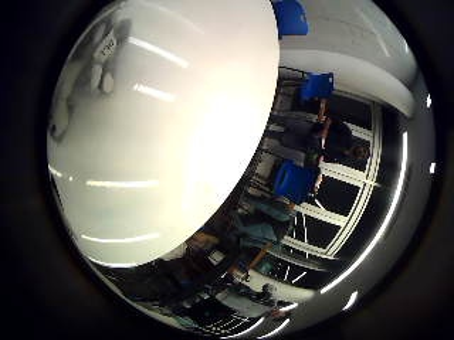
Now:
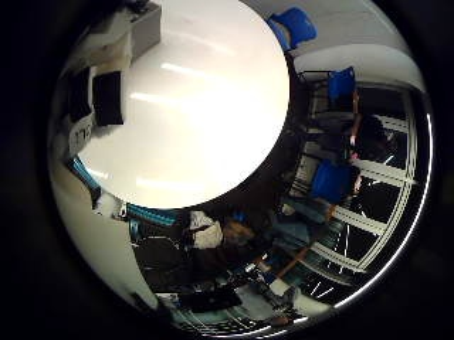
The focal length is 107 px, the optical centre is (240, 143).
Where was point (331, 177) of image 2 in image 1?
[294, 179]
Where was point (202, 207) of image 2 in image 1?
hidden
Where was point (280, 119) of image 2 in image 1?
[261, 127]
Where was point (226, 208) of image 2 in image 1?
hidden
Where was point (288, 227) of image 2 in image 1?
[254, 228]
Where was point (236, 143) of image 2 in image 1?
[194, 179]
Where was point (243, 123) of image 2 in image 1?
[208, 141]
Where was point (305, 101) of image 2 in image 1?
hidden
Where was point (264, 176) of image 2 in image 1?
hidden
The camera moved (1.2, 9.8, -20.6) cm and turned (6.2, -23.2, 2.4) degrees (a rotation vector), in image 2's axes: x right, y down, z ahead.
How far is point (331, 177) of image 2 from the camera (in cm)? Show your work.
In image 1: (294, 179)
Lens distortion: too large to triangulate
Depth ≈ 96.3 cm
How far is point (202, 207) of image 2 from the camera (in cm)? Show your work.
In image 1: hidden, so can't triangulate
Depth ≈ 110.1 cm
